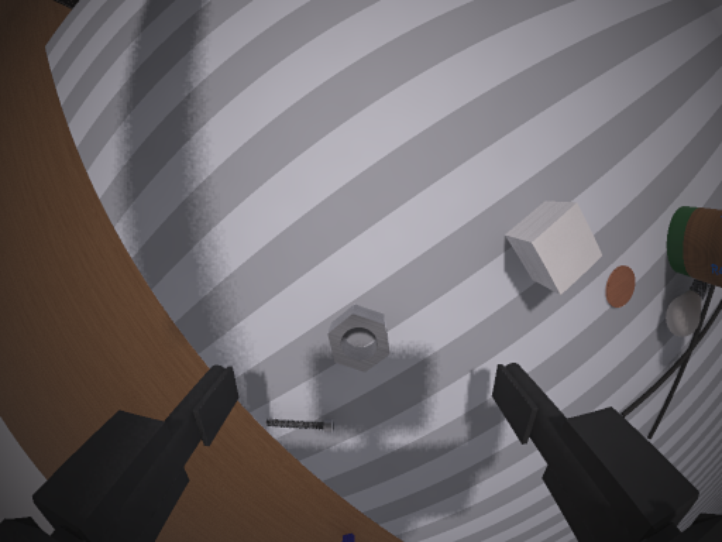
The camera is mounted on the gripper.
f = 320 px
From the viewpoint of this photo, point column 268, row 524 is 1.352 m away.
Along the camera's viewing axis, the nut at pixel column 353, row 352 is 0.146 m out.
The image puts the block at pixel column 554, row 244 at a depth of 0.111 m.
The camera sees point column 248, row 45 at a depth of 0.123 m.
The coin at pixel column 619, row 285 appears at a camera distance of 0.138 m.
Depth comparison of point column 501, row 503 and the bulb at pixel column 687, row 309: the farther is point column 501, row 503.
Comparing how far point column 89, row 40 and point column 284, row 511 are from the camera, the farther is point column 284, row 511.
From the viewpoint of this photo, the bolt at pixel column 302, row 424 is 0.160 m away.
